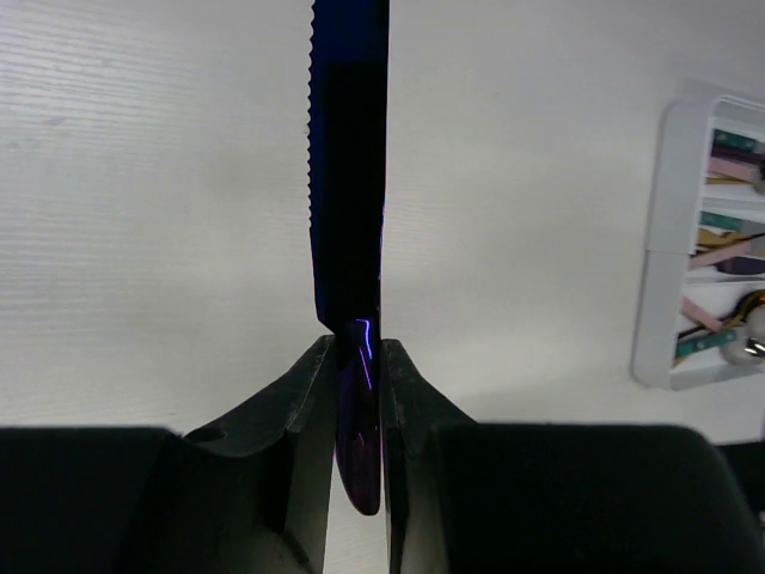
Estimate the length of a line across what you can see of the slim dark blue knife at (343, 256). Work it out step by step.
Real size ≈ 1.7 cm
Edges: (314, 256), (379, 257)
Size in pixels = √((379 - 314)² + (257 - 256)²) = 65 px
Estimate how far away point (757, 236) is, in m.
0.501
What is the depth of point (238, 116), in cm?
26.0
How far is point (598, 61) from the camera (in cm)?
36.8
